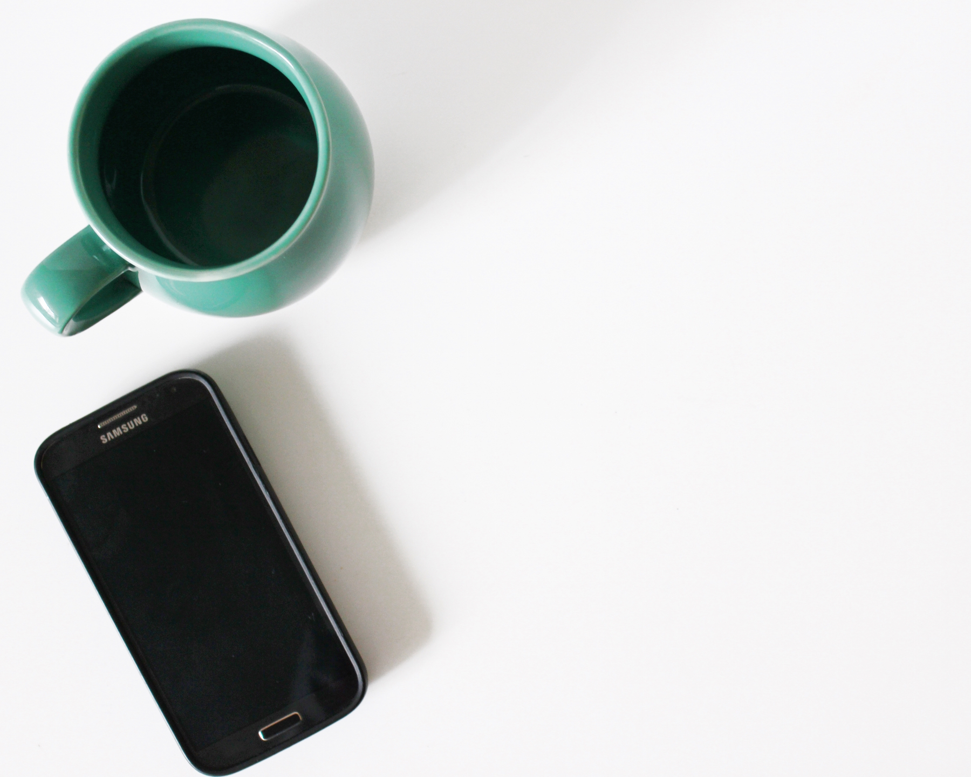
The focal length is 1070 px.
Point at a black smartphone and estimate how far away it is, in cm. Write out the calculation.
Pixel: (201, 571)
Edge pixels: (114, 402), (291, 743)
Apparent span = √((291 - 114)² + (743 - 402)²) = 384 px
Physical span ≈ 14.2 cm
Distance from the camera = focal length × physical span / apparent span = 1070 × 14.2 / 384 = 39.6 cm
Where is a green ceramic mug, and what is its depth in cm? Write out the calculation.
Pixel: (208, 177)
Edge pixels: (27, 305), (342, 83)
Apparent span = √((342 - 27)² + (305 - 83)²) = 385 px
Physical span ≈ 12.4 cm
Distance from the camera = focal length × physical span / apparent span = 1070 × 12.4 / 385 = 34.5 cm
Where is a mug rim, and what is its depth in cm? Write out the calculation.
Pixel: (99, 197)
Edge pixels: (121, 256), (272, 38)
Apparent span = √((272 - 121)² + (256 - 38)²) = 265 px
Physical span ≈ 7.8 cm
Distance from the camera = focal length × physical span / apparent span = 1070 × 7.8 / 265 = 31.5 cm
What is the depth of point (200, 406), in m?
0.395
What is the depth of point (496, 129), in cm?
39.1
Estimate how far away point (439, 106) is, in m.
0.391
